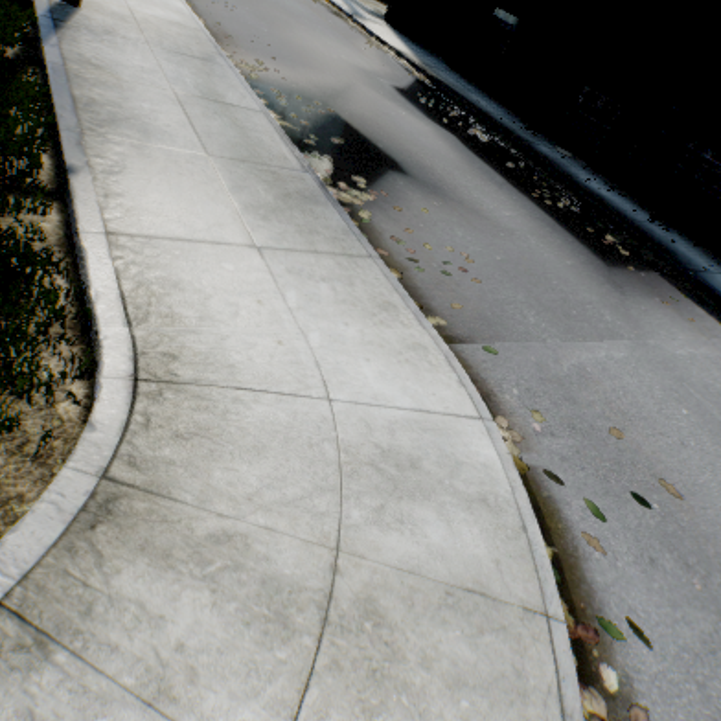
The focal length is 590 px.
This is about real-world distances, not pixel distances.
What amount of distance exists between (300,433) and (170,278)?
5.64 ft

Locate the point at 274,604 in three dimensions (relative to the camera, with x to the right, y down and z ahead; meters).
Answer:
(-0.42, 1.18, 3.12)

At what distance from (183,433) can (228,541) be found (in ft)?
2.43

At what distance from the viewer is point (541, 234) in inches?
386

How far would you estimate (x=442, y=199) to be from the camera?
362 inches

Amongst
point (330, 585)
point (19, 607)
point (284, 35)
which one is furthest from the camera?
point (284, 35)

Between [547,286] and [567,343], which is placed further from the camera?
[547,286]

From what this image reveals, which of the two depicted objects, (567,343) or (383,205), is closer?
(567,343)

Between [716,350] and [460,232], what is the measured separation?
4308 millimetres

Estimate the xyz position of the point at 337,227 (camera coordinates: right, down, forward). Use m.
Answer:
(-0.26, -1.53, 6.52)

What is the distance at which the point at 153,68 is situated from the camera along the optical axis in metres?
8.05

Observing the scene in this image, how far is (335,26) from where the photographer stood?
17978mm

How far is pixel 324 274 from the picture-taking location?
5634 millimetres

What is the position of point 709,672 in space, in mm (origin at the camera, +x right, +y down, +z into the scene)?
(2319, 2032, 4151)

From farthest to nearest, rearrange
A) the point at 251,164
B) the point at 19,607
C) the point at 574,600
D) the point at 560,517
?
the point at 251,164
the point at 560,517
the point at 574,600
the point at 19,607

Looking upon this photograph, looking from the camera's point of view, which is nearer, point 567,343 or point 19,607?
point 19,607

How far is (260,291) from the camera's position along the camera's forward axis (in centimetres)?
502

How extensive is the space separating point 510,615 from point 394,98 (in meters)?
12.5

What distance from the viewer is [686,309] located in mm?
9744

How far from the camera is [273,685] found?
2.85m

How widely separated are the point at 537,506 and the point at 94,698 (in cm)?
323

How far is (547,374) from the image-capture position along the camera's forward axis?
6.28m

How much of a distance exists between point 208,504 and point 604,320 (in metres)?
6.37
